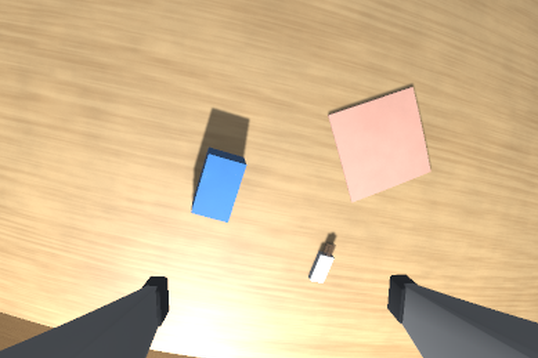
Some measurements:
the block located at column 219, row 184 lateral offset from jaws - Left 4.4 centimeters
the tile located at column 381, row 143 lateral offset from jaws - Right 13.6 centimeters
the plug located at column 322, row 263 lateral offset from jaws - Right 7.2 centimeters
